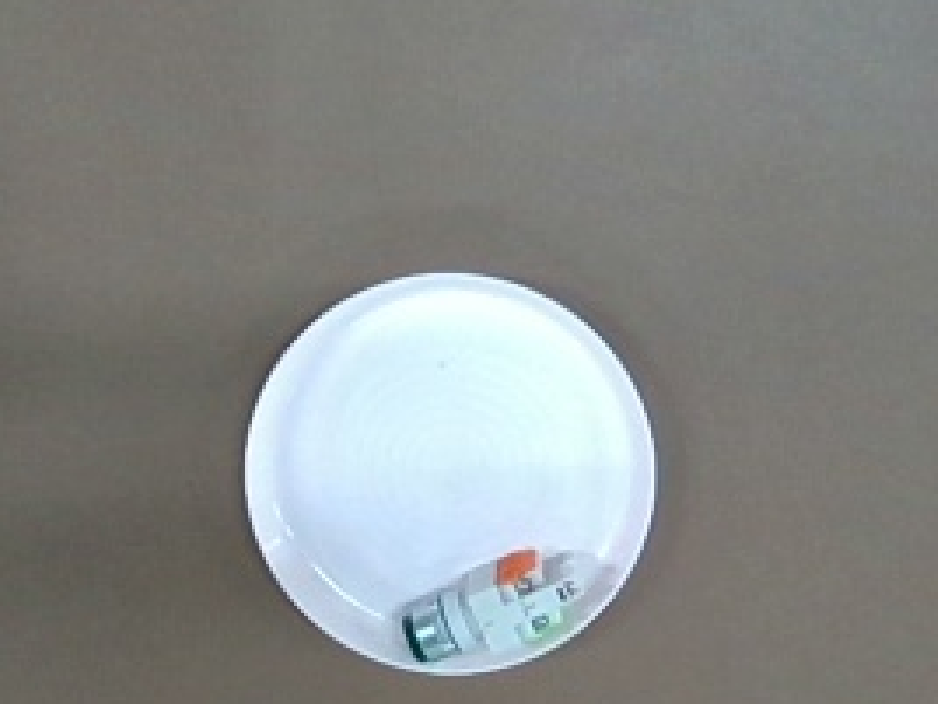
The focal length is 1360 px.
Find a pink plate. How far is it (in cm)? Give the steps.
Position in the image: (439, 425)
Edge pixels: (246, 474), (656, 474)
Span in the image = 656 − 246 = 410 px
True span ≈ 18.5 cm
Depth = focal length × true span / span in the image = 1360 × 18.5 / 410 = 61.4 cm
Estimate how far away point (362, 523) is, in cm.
62.6
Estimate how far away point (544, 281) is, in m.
0.612
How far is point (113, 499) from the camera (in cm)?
63.1
